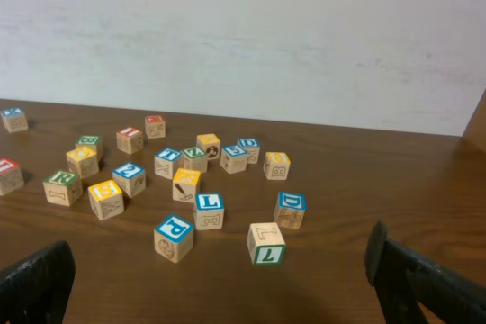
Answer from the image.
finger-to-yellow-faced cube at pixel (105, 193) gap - 26.7cm
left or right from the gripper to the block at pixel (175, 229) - left
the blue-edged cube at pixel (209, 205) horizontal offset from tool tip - left 1.1cm
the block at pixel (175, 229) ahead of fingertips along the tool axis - 16.0cm
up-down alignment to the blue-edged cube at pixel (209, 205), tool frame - down 10.8cm
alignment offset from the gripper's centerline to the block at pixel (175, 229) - left 4.2cm and down 10.9cm
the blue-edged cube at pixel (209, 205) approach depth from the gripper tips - 20.1cm
